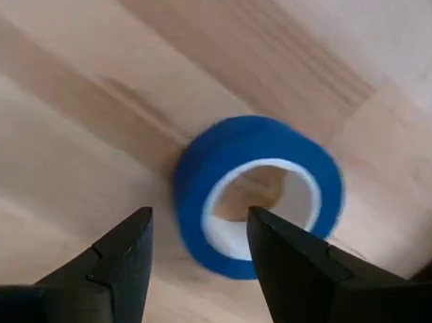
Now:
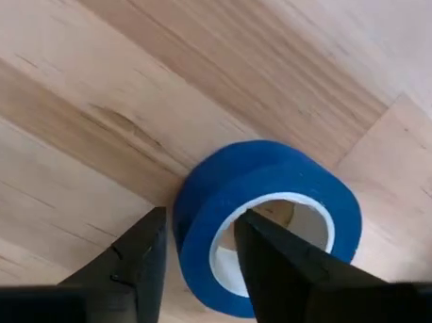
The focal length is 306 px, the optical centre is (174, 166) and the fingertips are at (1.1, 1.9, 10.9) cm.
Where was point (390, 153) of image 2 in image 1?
[376, 132]
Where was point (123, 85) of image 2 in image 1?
[133, 61]
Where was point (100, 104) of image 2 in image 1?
[111, 79]
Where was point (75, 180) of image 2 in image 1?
[82, 147]
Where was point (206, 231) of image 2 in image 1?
[200, 195]
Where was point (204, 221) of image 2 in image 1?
[199, 186]
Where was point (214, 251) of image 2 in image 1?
[206, 214]
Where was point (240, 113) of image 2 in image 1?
[240, 91]
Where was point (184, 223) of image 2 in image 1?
[181, 187]
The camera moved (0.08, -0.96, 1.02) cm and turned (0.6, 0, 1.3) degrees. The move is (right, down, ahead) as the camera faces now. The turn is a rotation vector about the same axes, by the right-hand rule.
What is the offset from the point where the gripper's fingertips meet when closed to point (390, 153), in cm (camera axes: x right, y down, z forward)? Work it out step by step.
In image 1: (376, 132)
Lens distortion: small
Corrected for the turn = (376, 132) rotated by (-0.6, 0, -1.3) degrees = (375, 131)
Shift in y = 131 - 153 = -22 px
Pixels from centre = 131 - 166 = -35 px
Depth = (focal length * move down - pixels from centre * move ahead) / shift = (306 * (-0.96) - (-35) * 1.02) / (-22) = (-293.76 - (-35.7)) / (-22) = -258.06 / (-22) = 11.7 cm
Right of the camera = (x - centre x) * depth / focal length = (390 - 174) * 11.7 / 306 = 8.3 cm
Down from the camera = (y - centre y) * depth / focal length = (153 - 166) * 11.7 / 306 = -0.5 cm
Offset = (right, down, depth) - fingertips = (8.3, -0.5, 11.7) - (1.1, 1.9, 10.9) = (7.2, -2.4, 0.8) cm
If I closed now, would that point be between the fingertips? no
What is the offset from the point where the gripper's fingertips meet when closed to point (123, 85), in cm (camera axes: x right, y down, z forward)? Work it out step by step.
In image 1: (133, 61)
Lens distortion: small
Corrected for the turn = (133, 61) rotated by (-0.6, 0, -1.3) degrees = (131, 66)
Shift in y = 66 - 85 = -19 px
Pixels from centre = 66 - 166 = -100 px
Depth = (focal length * move down - pixels from centre * move ahead) / shift = (306 * (-0.96) - (-100) * 1.02) / (-19) = (-293.76 - (-102)) / (-19) = -191.76 / (-19) = 10.1 cm
Right of the camera = (x - centre x) * depth / focal length = (123 - 174) * 10.1 / 306 = -1.7 cm
Down from the camera = (y - centre y) * depth / focal length = (85 - 166) * 10.1 / 306 = -2.7 cm
Offset = (right, down, depth) - fingertips = (-1.7, -2.7, 10.1) - (1.1, 1.9, 10.9) = (-2.8, -4.6, -0.8) cm
If I closed now, would that point be between the fingertips? no
